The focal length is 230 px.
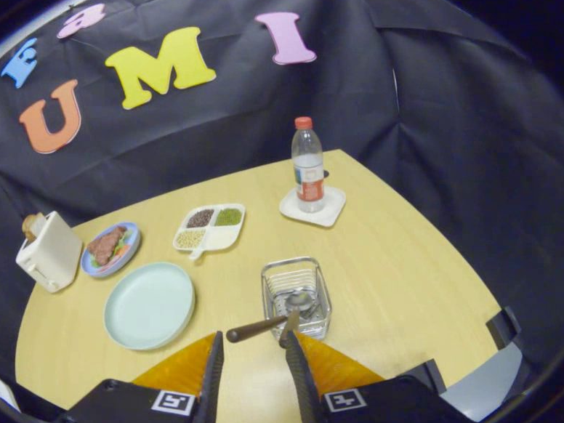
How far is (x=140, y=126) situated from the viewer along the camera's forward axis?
2.122 feet

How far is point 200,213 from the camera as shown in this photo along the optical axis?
0.559 metres

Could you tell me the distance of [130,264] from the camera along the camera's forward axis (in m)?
0.453

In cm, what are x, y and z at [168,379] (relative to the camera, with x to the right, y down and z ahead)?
(-4.7, 8.2, 6.6)

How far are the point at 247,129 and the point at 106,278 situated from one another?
69.2 cm

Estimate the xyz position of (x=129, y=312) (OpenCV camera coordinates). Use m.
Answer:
(-0.280, 0.209, 0.327)

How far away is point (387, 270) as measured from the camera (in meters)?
0.342

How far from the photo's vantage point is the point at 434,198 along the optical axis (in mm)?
797

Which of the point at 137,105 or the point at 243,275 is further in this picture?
the point at 137,105

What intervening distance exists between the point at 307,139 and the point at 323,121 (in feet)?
1.619

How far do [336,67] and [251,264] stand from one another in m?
0.812

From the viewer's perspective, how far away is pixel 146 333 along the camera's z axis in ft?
0.949

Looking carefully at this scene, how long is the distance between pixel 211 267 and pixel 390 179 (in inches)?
34.21

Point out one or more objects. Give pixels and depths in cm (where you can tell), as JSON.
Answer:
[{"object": "wooden table", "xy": [405, 272], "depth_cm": 33.0}, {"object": "water bottle", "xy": [307, 162]}]

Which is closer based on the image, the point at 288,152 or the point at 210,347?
the point at 210,347

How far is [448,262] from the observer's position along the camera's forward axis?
32.2cm

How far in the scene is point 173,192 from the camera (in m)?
0.731

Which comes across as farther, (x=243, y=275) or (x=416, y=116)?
(x=416, y=116)
